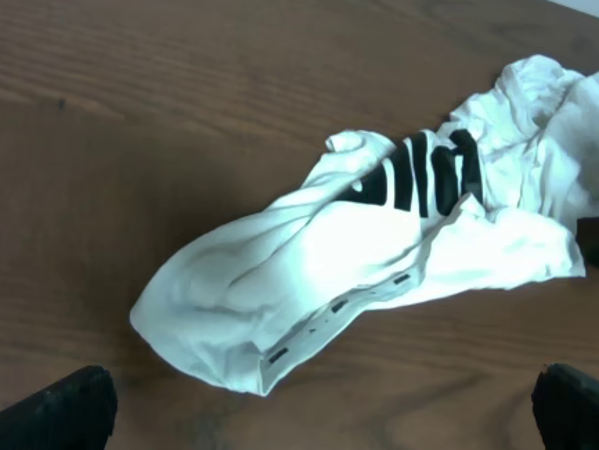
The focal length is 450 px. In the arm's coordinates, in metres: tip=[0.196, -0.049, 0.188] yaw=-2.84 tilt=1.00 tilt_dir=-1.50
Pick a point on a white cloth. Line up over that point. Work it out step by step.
White cloth: pixel (257, 292)
Going straight down, the gripper lands at: (209, 442)
Gap right in the picture ≈ 0.016 m
Gap up in the picture ≈ 0.086 m
Picture right, in the arm's axes = (cos(yaw), sin(yaw)) = (cos(-2.84), sin(-2.84)) = (-0.955, -0.297)
Picture up, in the arm's axes = (-sin(yaw), cos(yaw)) = (0.297, -0.955)
Move = gap right × picture right + gap up × picture up = 0.016 × (-0.955, -0.297) + 0.086 × (0.297, -0.955) = (0.010, -0.087) m
Target = tip + move = (0.196, -0.049) + (0.010, -0.087) = (0.206, -0.136) m
Distance to move = √(0.010² + (-0.087)²) = 0.088 m
Lined up before the move (within 0.02 m)? 0.088 ≥ 0.02, so no
